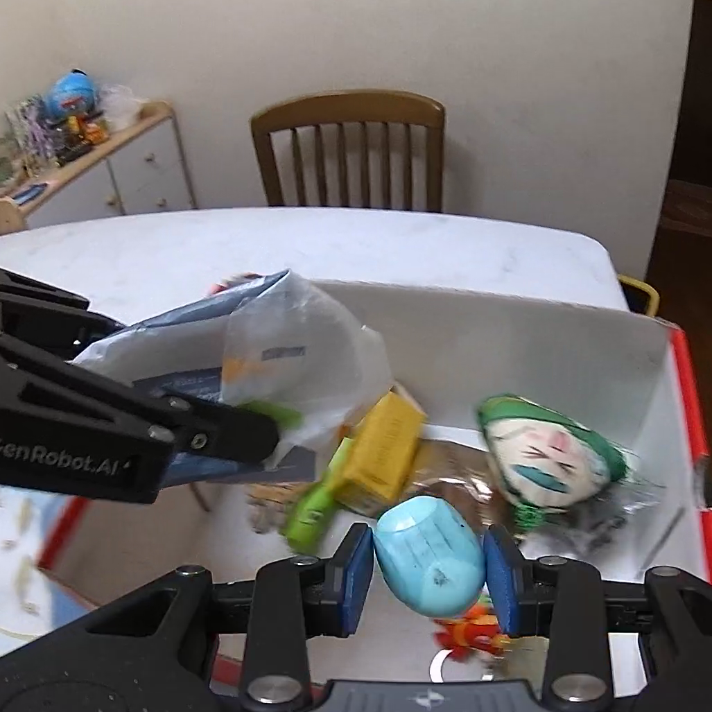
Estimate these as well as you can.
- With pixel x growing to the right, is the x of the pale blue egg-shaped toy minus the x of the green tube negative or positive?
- positive
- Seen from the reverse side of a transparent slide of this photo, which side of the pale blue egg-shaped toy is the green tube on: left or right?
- right
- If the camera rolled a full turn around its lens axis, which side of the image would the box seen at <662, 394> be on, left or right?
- right
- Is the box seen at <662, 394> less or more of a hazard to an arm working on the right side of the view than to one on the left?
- more
